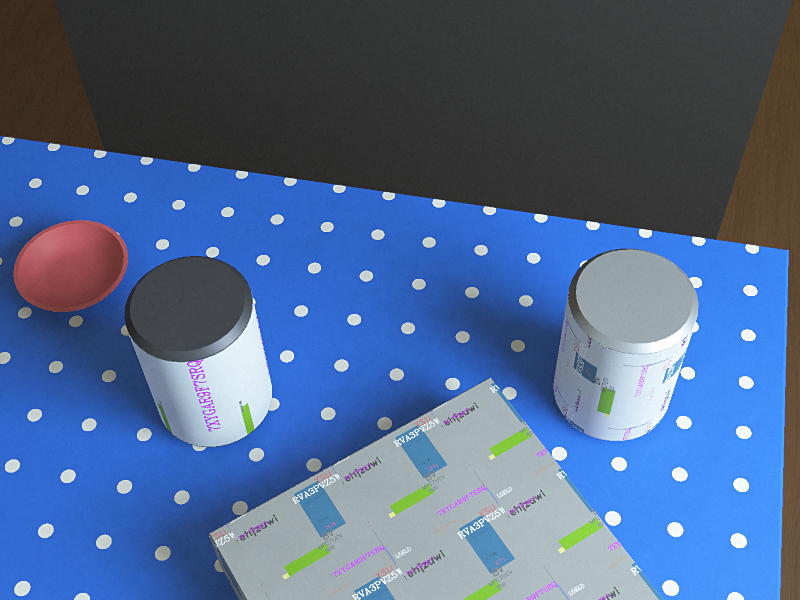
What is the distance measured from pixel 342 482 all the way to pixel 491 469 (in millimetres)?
86

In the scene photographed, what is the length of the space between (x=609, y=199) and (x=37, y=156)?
666 millimetres

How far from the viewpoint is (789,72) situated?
2.20 meters

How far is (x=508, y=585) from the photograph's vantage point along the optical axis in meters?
0.64

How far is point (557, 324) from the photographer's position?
0.80 m

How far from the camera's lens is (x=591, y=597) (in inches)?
24.98

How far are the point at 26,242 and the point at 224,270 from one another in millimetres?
229

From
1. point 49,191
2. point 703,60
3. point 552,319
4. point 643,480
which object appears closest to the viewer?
point 643,480

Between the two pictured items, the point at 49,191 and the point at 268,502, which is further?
the point at 49,191

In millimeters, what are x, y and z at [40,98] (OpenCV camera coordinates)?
(-674, -378, 2209)

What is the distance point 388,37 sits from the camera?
1192mm

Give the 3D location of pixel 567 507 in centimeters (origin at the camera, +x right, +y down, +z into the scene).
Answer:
(9.5, 11.7, 66.5)

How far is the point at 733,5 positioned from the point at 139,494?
0.70 meters

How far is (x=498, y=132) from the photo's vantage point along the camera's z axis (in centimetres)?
127.1

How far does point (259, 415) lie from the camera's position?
29.28 inches

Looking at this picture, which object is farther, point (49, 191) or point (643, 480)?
point (49, 191)

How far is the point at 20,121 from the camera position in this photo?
2176 millimetres

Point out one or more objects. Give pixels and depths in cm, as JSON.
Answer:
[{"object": "bowl", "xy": [70, 266], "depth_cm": 82.7}]
